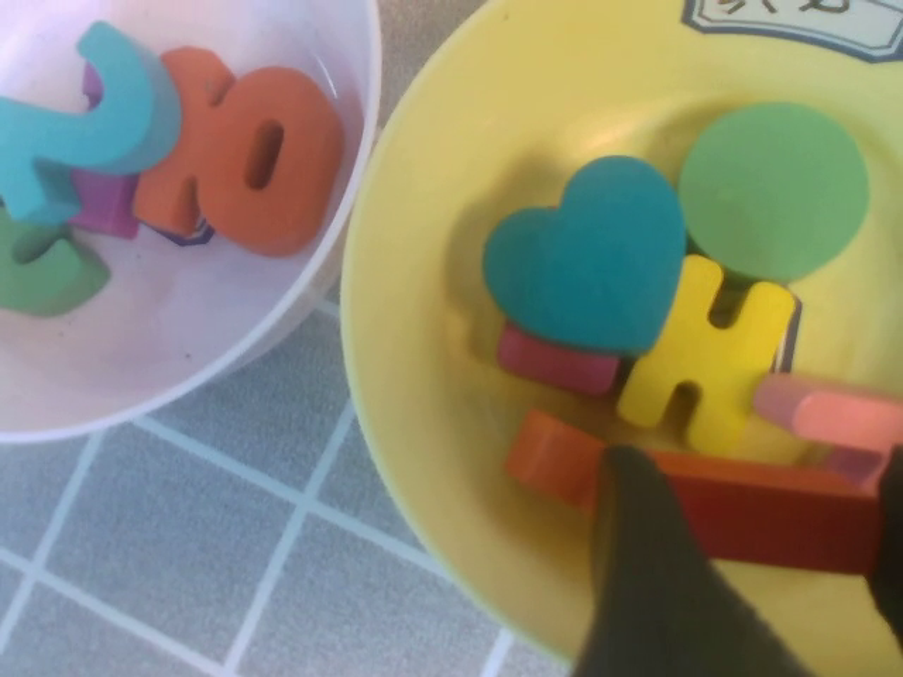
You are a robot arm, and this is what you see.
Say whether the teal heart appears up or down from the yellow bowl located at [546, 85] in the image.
down

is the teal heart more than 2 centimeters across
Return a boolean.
true

